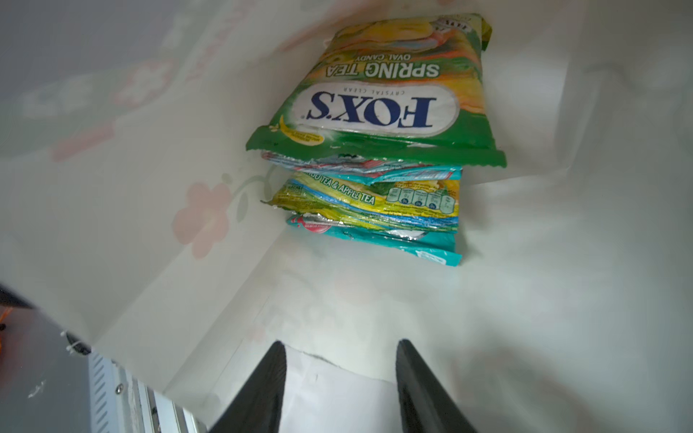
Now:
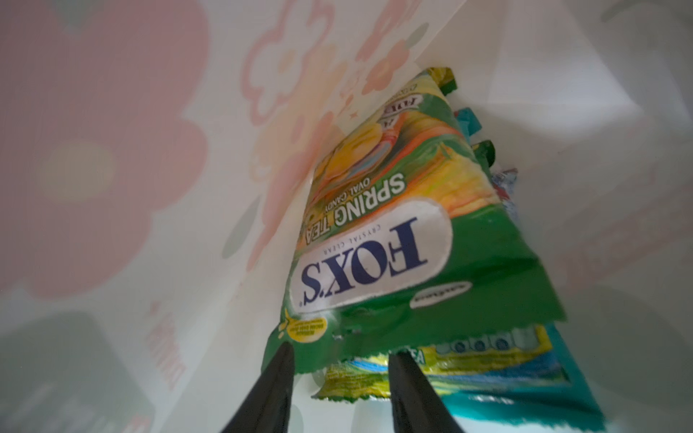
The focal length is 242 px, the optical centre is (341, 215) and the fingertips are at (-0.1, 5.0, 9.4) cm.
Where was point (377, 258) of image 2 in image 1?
[391, 112]
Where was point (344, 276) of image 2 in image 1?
[355, 113]
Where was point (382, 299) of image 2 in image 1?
[383, 138]
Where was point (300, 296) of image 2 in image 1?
[304, 111]
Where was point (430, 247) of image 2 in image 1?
[437, 119]
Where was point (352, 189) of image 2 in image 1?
[391, 56]
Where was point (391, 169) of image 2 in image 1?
[431, 59]
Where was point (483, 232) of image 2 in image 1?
[474, 126]
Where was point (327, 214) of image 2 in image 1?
[358, 63]
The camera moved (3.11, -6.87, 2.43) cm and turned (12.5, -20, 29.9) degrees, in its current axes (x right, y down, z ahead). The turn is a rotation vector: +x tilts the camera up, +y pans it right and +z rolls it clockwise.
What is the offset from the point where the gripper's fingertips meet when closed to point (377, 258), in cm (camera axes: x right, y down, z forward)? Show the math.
Match in image 1: (391, 112)
Lens distortion: small
Corrected for the turn = (391, 112) rotated by (-12.5, 20, -29.9) degrees = (428, 128)
Disparity in y = 128 - 258 = -130 px
Pixels from centre = 128 - 215 = -87 px
Depth = (focal length * move down - pixels from centre * move ahead) / disparity = (242 * (-6.87) - (-87) * 2.43) / (-130) = (-1662.54 - (-211.41)) / (-130) = -1451.13 / (-130) = 11.2 cm
Right of the camera = (x - centre x) * depth / focal length = (377 - 341) * 11.2 / 242 = 1.7 cm
Down from the camera = (y - centre y) * depth / focal length = (258 - 215) * 11.2 / 242 = 2.0 cm
Offset = (right, down, depth) - fingertips = (1.7, 2.0, 11.2) - (-0.1, 5.0, 9.4) = (1.8, -3.0, 1.8) cm
Would closing now pinch that exact spot? no
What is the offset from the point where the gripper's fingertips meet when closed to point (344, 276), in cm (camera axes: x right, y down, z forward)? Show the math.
Match in image 1: (355, 113)
Lens distortion: small
Corrected for the turn = (355, 113) rotated by (-12.5, 20, -29.9) degrees = (397, 151)
Disparity in y = 151 - 276 = -125 px
Pixels from centre = 151 - 215 = -64 px
Depth = (focal length * move down - pixels from centre * move ahead) / disparity = (242 * (-6.87) - (-64) * 2.43) / (-125) = (-1662.54 - (-155.52)) / (-125) = -1507.02 / (-125) = 12.1 cm
Right of the camera ≈ 0.2 cm
Down from the camera ≈ 2.8 cm
Offset = (right, down, depth) - fingertips = (0.2, 2.8, 12.1) - (-0.1, 5.0, 9.4) = (0.3, -2.2, 2.7) cm
Would closing now pinch that exact spot? no
